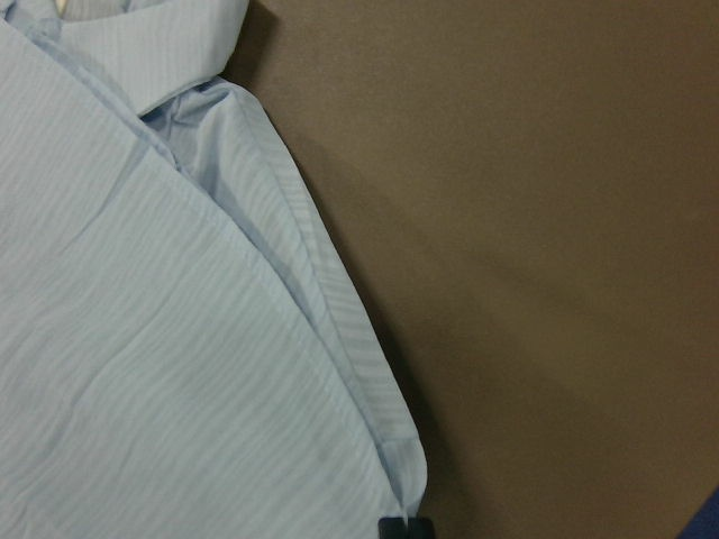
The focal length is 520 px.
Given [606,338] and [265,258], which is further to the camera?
[265,258]

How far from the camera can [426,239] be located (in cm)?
19.6

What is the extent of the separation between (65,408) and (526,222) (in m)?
0.21

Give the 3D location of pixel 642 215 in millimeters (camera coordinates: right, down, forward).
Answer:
(96, -18, 177)

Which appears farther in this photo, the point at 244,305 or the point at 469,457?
the point at 244,305

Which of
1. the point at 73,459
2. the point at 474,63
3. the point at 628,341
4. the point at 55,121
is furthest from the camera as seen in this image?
the point at 55,121

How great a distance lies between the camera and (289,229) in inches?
8.14

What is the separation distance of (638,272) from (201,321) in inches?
6.51

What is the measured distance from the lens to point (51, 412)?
0.751ft

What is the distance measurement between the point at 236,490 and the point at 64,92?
19.7cm

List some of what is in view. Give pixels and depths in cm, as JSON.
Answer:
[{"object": "shirt", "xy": [147, 372], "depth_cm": 21.9}]

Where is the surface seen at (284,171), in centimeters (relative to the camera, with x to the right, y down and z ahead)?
(-3.1, -3.9, 20.9)

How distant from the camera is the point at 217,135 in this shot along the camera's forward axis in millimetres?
216

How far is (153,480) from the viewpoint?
21.4cm

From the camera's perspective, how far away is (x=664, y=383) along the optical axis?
0.17 meters

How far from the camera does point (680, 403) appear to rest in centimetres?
16.9

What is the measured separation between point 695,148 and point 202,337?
194mm

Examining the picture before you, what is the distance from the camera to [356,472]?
184mm
